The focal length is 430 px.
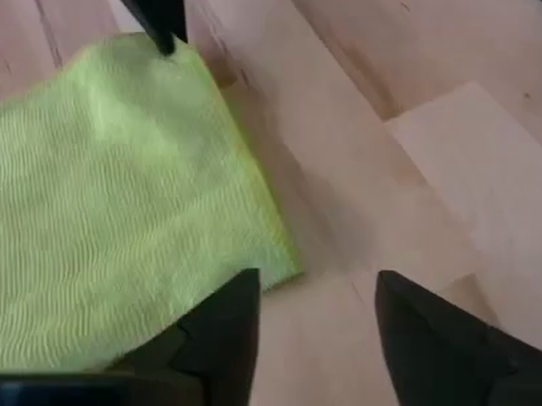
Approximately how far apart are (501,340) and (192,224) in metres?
0.124

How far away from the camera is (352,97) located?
0.621 feet

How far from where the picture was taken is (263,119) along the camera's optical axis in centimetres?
19.3

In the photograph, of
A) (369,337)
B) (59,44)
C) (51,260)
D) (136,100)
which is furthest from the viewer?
(59,44)

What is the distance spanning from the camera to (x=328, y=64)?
0.201m

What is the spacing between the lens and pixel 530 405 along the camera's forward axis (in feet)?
0.159

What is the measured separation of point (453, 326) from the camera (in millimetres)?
72

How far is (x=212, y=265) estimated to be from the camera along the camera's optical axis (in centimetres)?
16.2

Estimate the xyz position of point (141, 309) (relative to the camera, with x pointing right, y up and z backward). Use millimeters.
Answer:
(-47, -39, -158)

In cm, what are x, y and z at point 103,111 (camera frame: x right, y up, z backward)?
(-7.8, 4.3, -20.5)

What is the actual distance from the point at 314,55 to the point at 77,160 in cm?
12.0

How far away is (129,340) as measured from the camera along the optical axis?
15.3cm

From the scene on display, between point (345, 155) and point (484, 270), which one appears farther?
point (345, 155)

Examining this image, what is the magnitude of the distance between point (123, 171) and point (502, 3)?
0.624 ft

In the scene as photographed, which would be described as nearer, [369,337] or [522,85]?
[369,337]

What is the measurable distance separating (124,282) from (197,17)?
0.150m

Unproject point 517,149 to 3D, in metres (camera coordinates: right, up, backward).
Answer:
(0.094, 0.020, -0.161)

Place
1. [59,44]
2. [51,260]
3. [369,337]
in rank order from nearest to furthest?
[369,337] → [51,260] → [59,44]

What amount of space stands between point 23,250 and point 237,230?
9.1 centimetres

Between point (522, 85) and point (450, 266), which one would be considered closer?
point (450, 266)

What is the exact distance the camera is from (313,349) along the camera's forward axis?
0.461 ft

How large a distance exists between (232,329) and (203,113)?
13.7cm

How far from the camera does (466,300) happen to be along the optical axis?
13.8cm
